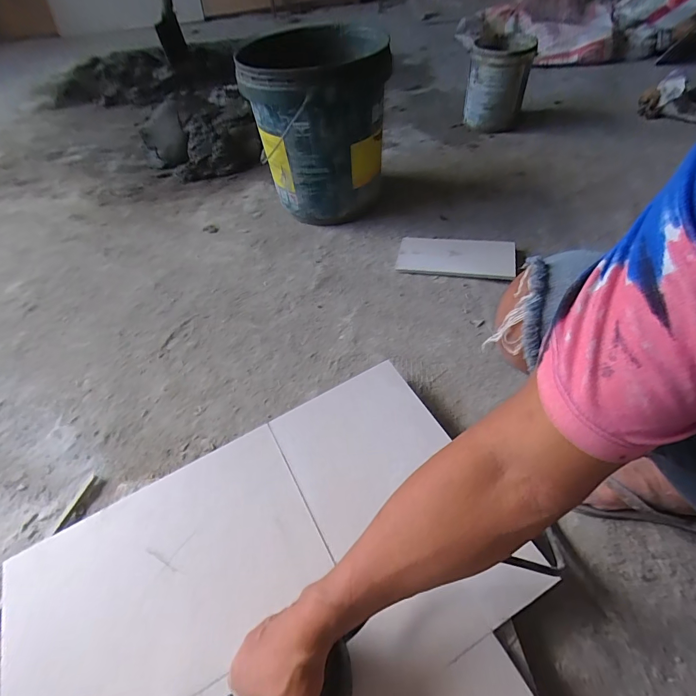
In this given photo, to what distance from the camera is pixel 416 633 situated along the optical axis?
414 millimetres

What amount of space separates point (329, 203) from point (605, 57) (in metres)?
1.20

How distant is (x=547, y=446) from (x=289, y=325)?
55.9 centimetres

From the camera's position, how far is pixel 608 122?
3.493 ft

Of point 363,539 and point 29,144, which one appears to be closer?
point 363,539

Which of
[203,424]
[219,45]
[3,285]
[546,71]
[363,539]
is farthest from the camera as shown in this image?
[219,45]

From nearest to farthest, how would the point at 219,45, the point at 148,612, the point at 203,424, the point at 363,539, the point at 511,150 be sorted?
the point at 363,539, the point at 148,612, the point at 203,424, the point at 511,150, the point at 219,45

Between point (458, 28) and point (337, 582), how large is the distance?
6.483ft

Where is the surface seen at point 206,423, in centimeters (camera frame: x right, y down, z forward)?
(-23.1, 12.4, 62.5)

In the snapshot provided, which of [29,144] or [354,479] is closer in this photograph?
[354,479]

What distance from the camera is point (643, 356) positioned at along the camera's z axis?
0.20 meters

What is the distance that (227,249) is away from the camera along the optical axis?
2.892 feet

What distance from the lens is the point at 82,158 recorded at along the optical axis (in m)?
1.19

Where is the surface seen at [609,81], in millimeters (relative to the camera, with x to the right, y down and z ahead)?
(807, -822, 1179)

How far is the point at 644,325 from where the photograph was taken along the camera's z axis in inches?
7.90

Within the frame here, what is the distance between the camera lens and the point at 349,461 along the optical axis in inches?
20.93

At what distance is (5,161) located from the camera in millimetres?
1233

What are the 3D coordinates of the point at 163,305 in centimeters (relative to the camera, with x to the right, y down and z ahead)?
(-37.9, -8.7, 78.7)

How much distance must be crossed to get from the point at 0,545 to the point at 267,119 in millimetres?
815

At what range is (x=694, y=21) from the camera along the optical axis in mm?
1107

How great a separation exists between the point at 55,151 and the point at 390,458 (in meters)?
1.47

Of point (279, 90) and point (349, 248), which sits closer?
point (279, 90)

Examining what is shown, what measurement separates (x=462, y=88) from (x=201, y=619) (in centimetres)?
160.8
